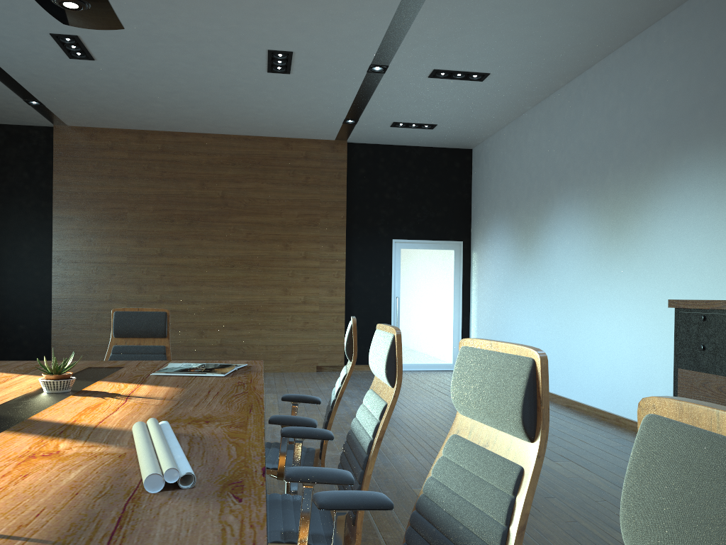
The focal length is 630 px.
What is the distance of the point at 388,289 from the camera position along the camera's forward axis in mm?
10325

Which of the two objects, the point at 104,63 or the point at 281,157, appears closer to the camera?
the point at 104,63

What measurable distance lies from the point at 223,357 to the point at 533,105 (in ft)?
19.0

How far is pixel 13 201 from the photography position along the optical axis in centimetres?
940

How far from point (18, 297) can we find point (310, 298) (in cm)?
438

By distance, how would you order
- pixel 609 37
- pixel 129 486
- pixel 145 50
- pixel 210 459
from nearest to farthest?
pixel 129 486 < pixel 210 459 < pixel 609 37 < pixel 145 50

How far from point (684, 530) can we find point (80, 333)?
9972mm

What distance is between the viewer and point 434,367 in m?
10.5

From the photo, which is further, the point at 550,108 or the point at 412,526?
the point at 550,108

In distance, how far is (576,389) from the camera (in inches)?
274

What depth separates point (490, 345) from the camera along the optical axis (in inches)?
60.9

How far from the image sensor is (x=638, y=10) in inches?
213

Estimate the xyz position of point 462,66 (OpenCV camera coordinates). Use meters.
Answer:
(1.07, -2.53, 6.76)

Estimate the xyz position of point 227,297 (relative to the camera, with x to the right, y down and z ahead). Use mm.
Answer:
(-2121, -60, 9812)

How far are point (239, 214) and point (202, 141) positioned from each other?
126cm

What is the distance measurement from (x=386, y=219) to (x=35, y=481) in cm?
912

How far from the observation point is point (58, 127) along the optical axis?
939cm

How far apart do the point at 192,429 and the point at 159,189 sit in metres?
8.34

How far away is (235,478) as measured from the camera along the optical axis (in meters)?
1.47

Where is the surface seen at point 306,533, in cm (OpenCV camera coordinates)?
(-18, 73, 198)

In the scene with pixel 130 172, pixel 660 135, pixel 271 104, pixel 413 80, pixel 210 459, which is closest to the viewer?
pixel 210 459

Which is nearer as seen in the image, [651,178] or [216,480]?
[216,480]

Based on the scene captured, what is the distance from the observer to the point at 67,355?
945 cm
